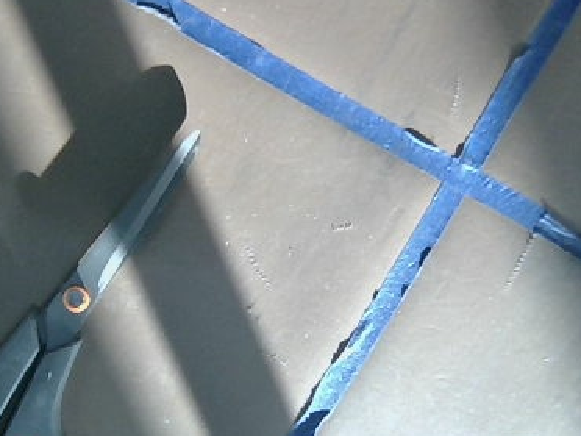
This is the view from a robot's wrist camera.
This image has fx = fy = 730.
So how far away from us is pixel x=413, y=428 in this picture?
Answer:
30.5cm
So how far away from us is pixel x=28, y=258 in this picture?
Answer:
28.3cm
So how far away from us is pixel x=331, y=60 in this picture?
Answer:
28.3cm
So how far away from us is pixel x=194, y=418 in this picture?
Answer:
29.7cm
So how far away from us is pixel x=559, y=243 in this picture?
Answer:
30.0cm
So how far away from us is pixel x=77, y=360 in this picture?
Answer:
28.9cm
